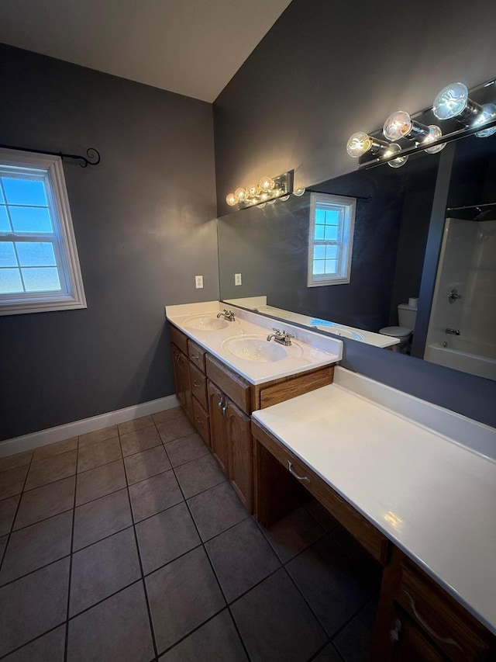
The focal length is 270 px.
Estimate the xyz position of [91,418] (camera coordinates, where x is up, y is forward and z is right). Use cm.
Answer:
(-73, 222, -131)

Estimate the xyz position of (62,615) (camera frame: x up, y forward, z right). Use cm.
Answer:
(-116, 108, -76)

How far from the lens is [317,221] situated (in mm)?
1465

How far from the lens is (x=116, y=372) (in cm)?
225

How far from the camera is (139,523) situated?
145 cm

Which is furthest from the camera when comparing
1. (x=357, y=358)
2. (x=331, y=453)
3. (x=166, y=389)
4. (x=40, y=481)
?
(x=166, y=389)

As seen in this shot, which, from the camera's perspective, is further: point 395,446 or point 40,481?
point 40,481

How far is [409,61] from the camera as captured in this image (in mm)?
925

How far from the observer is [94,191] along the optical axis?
6.26 feet

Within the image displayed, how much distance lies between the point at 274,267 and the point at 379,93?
1020mm

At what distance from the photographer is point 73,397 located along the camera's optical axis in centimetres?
212

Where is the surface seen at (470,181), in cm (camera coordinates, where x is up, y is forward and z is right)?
(48, 85, 72)

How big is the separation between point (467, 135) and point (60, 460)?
109 inches

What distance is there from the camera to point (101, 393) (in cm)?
223

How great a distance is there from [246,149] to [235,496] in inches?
90.3

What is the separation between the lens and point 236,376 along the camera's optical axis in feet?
4.17

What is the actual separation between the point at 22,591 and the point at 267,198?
237cm

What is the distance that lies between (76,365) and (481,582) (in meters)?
2.41

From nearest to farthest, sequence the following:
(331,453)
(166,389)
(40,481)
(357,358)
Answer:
(331,453)
(357,358)
(40,481)
(166,389)

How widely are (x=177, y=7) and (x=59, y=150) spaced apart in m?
1.08

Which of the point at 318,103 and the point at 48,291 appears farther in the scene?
the point at 48,291

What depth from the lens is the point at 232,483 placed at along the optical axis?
5.16ft

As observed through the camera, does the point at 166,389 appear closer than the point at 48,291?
No
